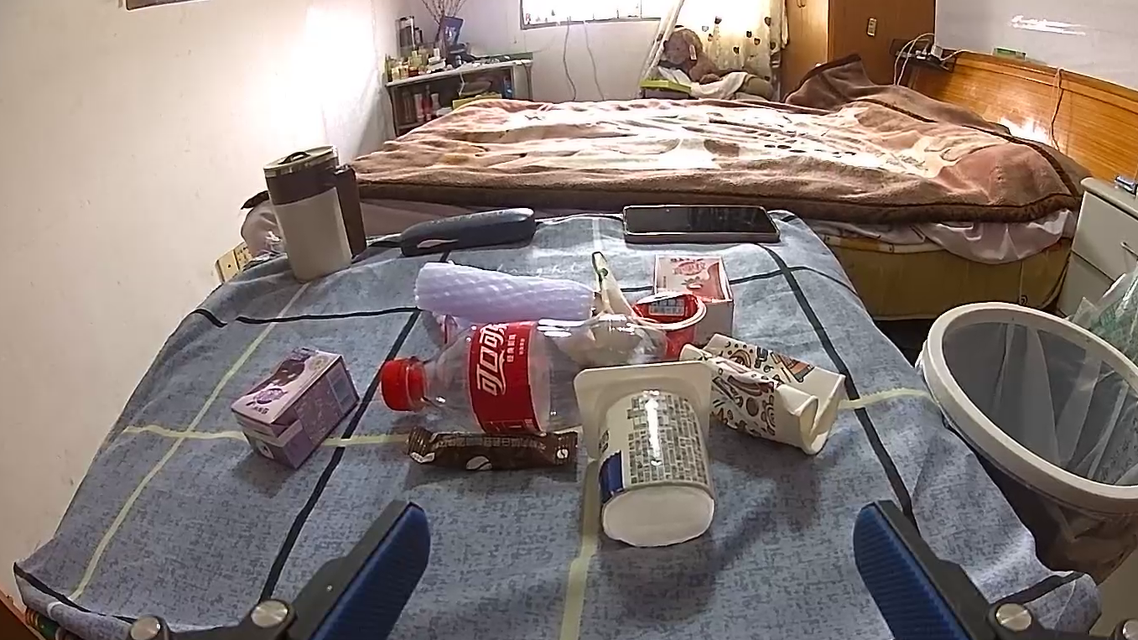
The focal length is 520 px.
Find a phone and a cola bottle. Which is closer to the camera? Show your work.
Phone: pixel (700, 222), depth ≈ 52.5 cm
Cola bottle: pixel (487, 386), depth ≈ 24.6 cm
Depths: 24.6 < 52.5
Answer: cola bottle
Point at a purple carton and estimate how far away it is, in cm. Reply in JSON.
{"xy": [294, 404], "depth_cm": 24.9}
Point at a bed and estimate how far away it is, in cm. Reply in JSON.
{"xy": [714, 156], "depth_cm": 109.7}
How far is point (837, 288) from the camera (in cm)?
39.8
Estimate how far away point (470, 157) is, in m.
1.119
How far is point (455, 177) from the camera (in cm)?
81.2
